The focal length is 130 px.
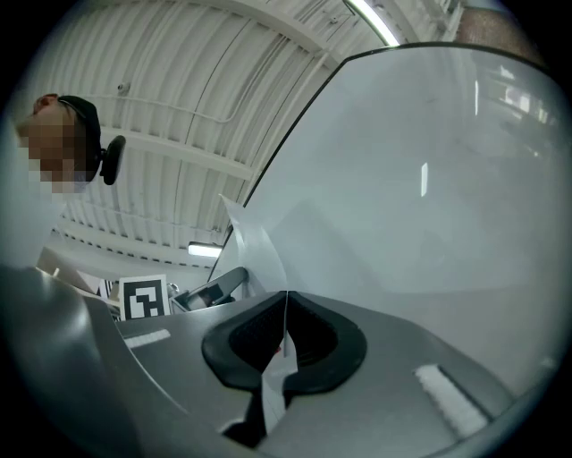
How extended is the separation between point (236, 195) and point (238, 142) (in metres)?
0.602

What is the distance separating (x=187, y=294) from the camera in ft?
0.487

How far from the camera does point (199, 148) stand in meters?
1.092

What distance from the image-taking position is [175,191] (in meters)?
1.247

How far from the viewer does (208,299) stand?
0.160 metres

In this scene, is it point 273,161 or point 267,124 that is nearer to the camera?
point 273,161

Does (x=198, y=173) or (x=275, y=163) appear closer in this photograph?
(x=275, y=163)

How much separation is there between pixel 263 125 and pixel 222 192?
2.817ft

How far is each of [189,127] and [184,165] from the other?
1.272 ft

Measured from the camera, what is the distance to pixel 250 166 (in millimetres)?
1384

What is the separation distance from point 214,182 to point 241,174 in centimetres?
34.6

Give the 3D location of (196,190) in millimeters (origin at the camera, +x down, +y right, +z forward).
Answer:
(-402, -1016, 1329)

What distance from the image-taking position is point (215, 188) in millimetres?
1402

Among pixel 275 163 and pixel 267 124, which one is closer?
pixel 275 163

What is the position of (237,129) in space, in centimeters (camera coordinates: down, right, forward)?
(-93.1, -47.5, 109.8)

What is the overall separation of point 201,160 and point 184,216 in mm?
792

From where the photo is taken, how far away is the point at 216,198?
147.6cm

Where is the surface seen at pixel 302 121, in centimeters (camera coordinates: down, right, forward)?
(-21.5, 3.3, 23.6)

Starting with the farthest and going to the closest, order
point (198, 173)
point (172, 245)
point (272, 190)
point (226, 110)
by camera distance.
point (172, 245) > point (198, 173) > point (226, 110) > point (272, 190)

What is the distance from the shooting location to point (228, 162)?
3.906 feet

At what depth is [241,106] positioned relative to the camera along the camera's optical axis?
0.968m

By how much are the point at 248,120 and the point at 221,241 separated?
1612mm

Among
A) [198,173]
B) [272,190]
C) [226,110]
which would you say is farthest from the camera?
[198,173]
